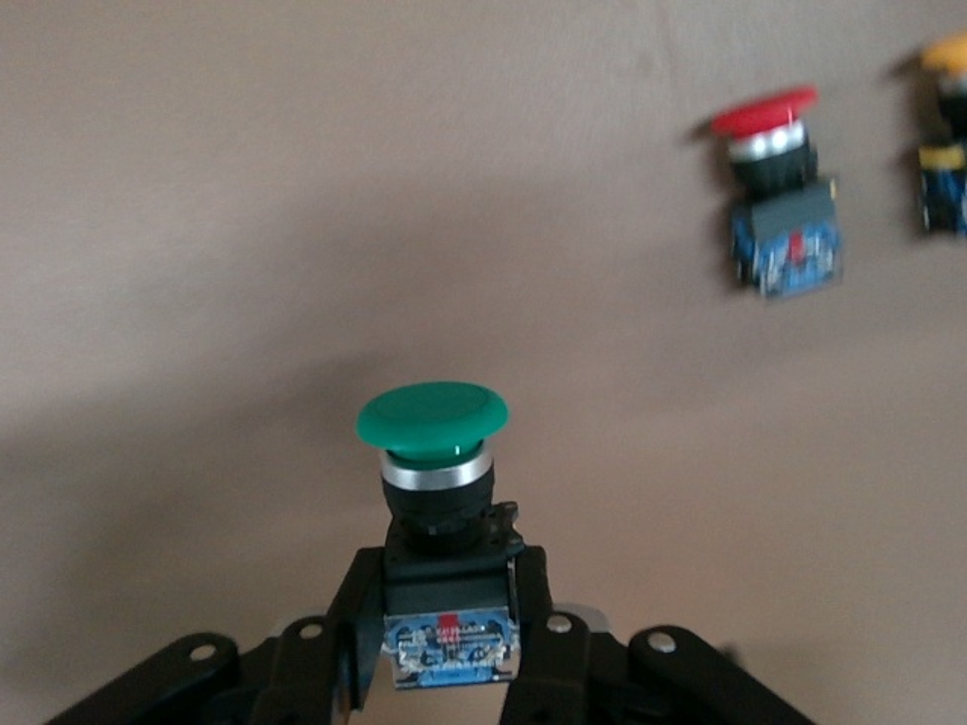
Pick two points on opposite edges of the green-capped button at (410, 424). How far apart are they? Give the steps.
Real size ≈ 3.7 cm
Edges: (357, 424), (505, 424)
Size in the image = 505 − 357 = 148 px
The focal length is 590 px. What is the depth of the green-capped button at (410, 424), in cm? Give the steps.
Distance from the camera = focal length × real size ÷ size in the image = 590 × 3.7 ÷ 148 = 14.8 cm
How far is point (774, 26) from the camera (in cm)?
23.3
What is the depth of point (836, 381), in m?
0.28
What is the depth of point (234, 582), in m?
0.34
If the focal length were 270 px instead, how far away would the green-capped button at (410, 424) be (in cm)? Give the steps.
Distance from the camera = focal length × real size ÷ size in the image = 270 × 3.7 ÷ 148 = 6.8 cm
